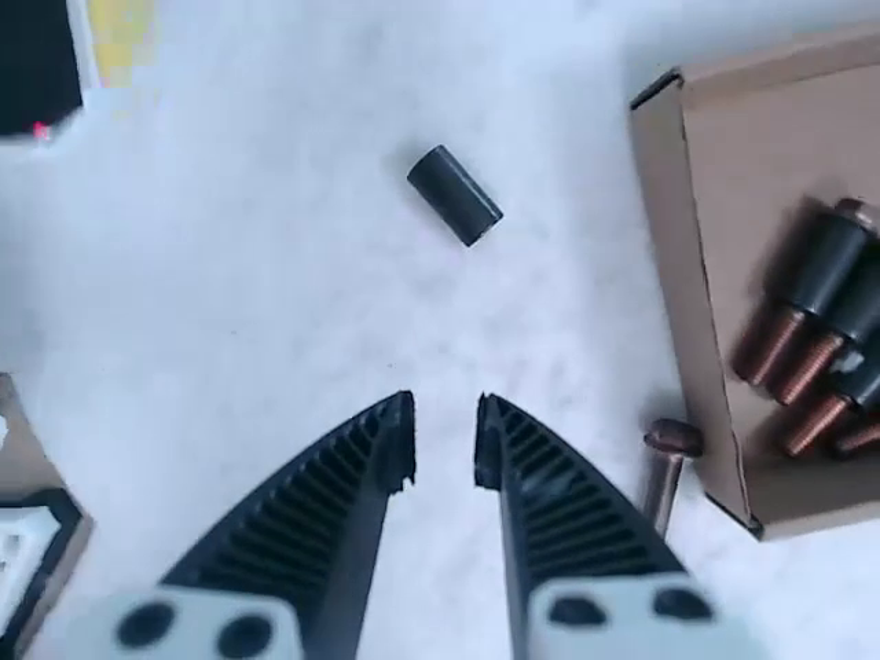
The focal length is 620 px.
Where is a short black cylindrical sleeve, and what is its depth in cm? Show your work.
Pixel: (454, 197)
Opposite edges: (422, 158), (486, 232)
Apparent size = √((486 − 422)² + (232 − 158)²) = 98 px
Physical size ≈ 3.4 cm
Depth = focal length × physical size / apparent size = 620 × 3.4 / 98 = 21.5 cm
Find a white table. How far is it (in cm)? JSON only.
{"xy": [249, 316], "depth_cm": 23.3}
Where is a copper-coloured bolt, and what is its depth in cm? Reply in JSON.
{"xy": [670, 443], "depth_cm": 23.2}
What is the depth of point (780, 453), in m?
0.247
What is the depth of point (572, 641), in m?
0.071
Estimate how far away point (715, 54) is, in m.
0.240
